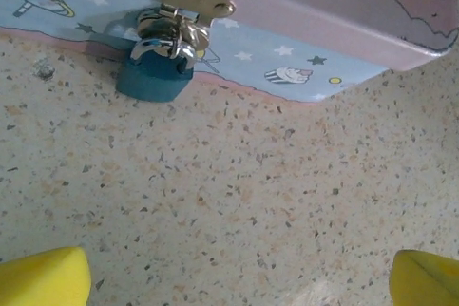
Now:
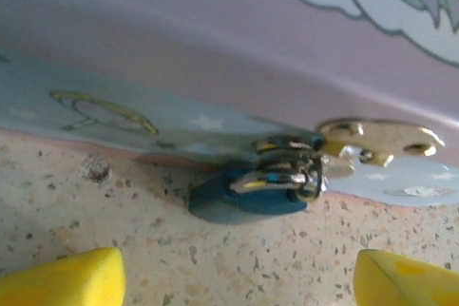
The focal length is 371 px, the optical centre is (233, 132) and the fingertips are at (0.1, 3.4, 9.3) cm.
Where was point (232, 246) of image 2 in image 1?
[143, 141]
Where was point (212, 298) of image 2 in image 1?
[121, 174]
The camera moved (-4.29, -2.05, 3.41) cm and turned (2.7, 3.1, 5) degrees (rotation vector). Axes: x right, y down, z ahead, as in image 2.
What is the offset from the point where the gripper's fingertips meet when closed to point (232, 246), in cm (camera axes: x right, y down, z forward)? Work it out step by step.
In image 1: (143, 141)
Lens distortion: small
With the camera's turn undone = (143, 141) rotated by (-2.7, -3.1, -5) degrees = (123, 168)
Disparity in x = 123 − 232 = -109 px
Pixels from centre = 123 − 233 = -110 px
Depth = (focal length × move right − pixels from centre × move ahead) ÷ disparity = (371 × (-4.29) − (-110) × 3.41) ÷ (-109) = (-1591.59 − (-375.1)) ÷ (-109) = -1216.49 ÷ (-109) = 11.2 cm
Right of the camera = (x − centre x) × depth ÷ focal length = (232 − 233) × 11.2 ÷ 371 = 0.0 cm
Down from the camera = (y − centre y) × depth ÷ focal length = (246 − 132) × 11.2 ÷ 371 = 3.4 cm
Offset = (right, down, depth) − fingertips = (0.0, 3.4, 11.2) − (0.1, 3.4, 9.3) = (-0.1, 0.0, 1.9) cm
Between the fingers? no
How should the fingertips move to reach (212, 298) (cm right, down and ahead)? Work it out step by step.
In image 1: (121, 174)
Lens distortion: small
With the camera's turn undone = (121, 174) rotated by (-2.7, -3.1, -5) degrees = (103, 203)
Disparity in x = 103 − 212 = -109 px
Pixels from centre = 103 − 233 = -130 px
Depth = (focal length × move right − pixels from centre × move ahead) ÷ disparity = (371 × (-4.29) − (-130) × 3.41) ÷ (-109) = (-1591.59 − (-443.3)) ÷ (-109) = -1148.29 ÷ (-109) = 10.5 cm
Right of the camera = (x − centre x) × depth ÷ focal length = (212 − 233) × 10.5 ÷ 371 = -0.6 cm
Down from the camera = (y − centre y) × depth ÷ focal length = (298 − 132) × 10.5 ÷ 371 = 4.7 cm
Offset = (right, down, depth) − fingertips = (-0.6, 4.7, 10.5) − (0.1, 3.4, 9.3) = (-0.7, 1.3, 1.2) cm
Between the fingers? maybe
